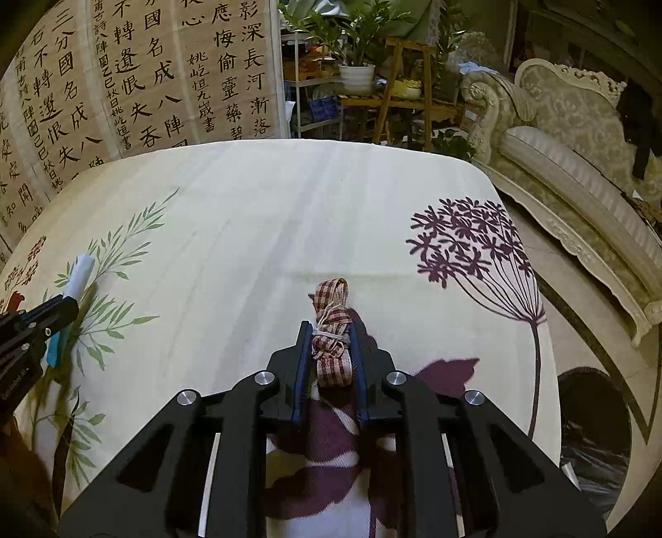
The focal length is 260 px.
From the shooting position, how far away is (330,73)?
994mm

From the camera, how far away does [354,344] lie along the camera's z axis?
104 mm

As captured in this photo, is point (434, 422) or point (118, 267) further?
point (118, 267)

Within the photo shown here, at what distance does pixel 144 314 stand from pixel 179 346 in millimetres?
41

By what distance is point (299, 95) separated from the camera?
3.426ft

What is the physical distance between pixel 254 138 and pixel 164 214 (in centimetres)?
81.8

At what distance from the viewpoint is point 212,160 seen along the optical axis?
257mm

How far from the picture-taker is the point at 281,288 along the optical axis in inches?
5.79

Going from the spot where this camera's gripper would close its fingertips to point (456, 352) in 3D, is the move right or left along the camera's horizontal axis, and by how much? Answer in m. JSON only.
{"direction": "right", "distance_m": 0.065}

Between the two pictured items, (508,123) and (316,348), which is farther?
(508,123)

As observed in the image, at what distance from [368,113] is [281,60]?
635 mm

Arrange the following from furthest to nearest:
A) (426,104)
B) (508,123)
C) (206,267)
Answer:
1. (508,123)
2. (426,104)
3. (206,267)

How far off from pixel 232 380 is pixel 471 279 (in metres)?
0.152

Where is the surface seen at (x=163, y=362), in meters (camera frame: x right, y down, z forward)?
(-0.095, 0.054, 0.114)

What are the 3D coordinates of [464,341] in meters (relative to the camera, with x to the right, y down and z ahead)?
(0.073, 0.041, 0.122)

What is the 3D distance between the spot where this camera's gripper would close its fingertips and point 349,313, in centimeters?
1.6

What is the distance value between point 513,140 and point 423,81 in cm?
57.9

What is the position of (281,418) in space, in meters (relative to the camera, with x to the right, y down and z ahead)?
(-0.015, 0.044, 0.064)

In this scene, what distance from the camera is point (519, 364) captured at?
0.358 feet

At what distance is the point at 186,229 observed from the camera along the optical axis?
0.181 meters

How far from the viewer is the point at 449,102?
911 mm

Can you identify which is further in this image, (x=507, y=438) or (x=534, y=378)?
(x=534, y=378)

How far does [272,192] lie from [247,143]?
0.124 metres

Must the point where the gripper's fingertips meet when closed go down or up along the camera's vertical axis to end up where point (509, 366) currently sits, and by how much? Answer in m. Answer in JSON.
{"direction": "down", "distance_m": 0.019}

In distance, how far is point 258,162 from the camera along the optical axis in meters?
0.244

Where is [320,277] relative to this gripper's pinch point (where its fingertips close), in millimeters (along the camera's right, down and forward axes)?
(-8, -30, 23)

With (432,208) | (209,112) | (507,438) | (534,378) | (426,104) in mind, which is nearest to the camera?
(507,438)
